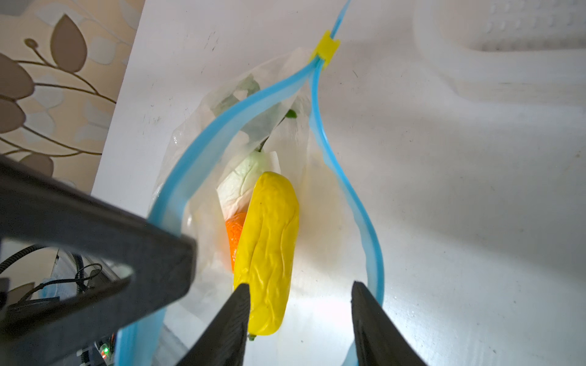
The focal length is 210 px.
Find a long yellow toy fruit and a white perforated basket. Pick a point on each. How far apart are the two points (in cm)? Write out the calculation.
Long yellow toy fruit: pixel (263, 266), depth: about 16.0 cm
White perforated basket: pixel (499, 42), depth: about 17.8 cm
Difference in the image plane: about 26.7 cm
Depth difference = 17.8 - 16.0 = 1.8 cm
Total distance = sqrt(difference in the image plane^2 + depth difference^2) = sqrt(26.7^2 + 1.8^2) = 26.8 cm
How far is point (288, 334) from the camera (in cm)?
22.6
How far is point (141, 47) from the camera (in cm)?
49.0
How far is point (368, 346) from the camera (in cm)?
7.5
